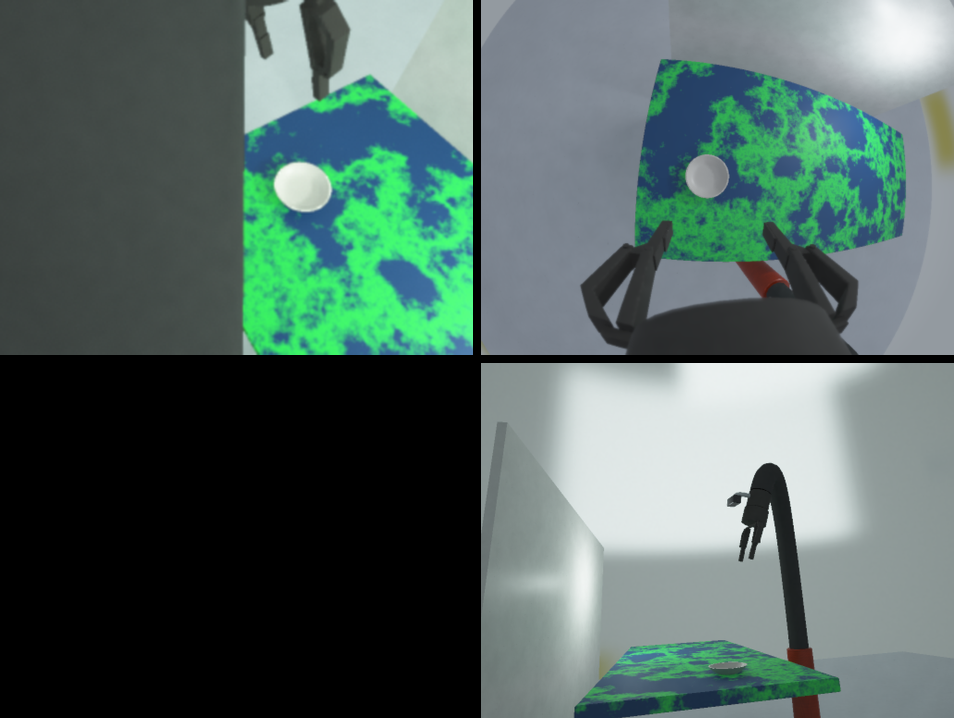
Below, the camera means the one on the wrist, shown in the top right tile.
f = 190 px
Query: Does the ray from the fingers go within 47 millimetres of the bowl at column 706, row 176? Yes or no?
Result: yes
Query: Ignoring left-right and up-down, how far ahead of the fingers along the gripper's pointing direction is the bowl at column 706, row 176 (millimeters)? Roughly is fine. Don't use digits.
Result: three hundred five millimetres
